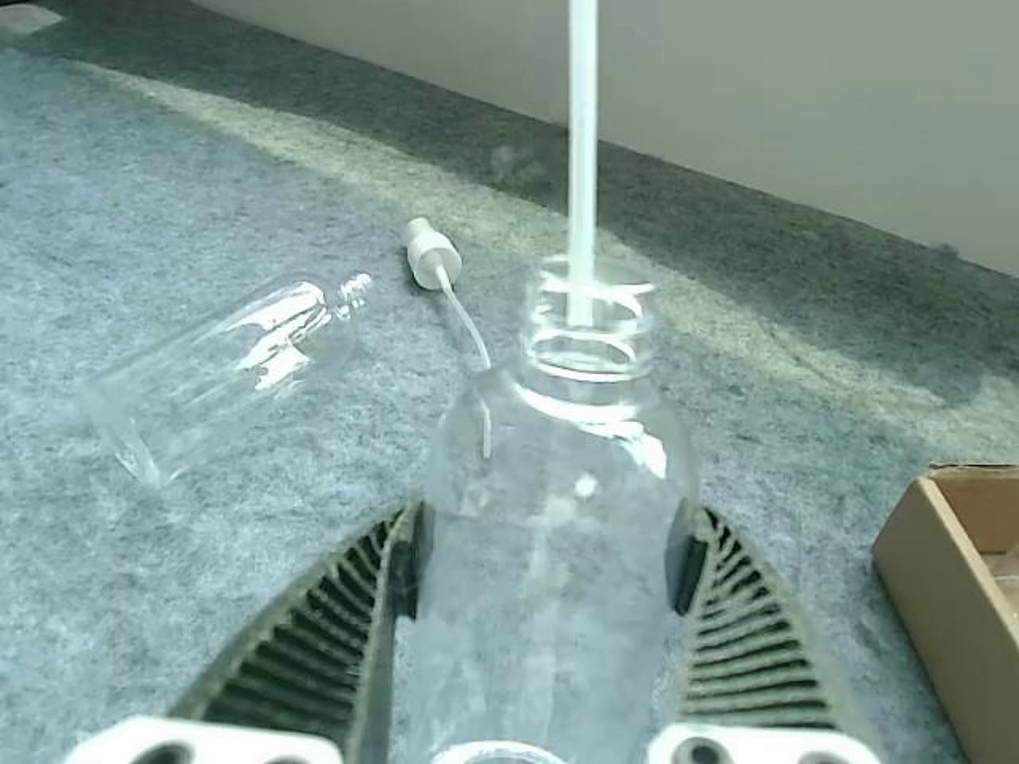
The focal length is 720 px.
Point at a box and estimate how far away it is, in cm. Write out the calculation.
Pixel: (956, 589)
Edges: (944, 465), (944, 712)
Size in pixels = 712 - 465 = 247 px
Physical size: about 7.2 cm
Depth = focal length * physical size / size in pixels = 720 * 7.2 / 247 = 21.0 cm
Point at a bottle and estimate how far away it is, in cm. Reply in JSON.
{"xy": [550, 511], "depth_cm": 11.1}
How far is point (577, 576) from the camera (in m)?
0.114
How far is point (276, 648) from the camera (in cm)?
8.7
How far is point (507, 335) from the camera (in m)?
0.318
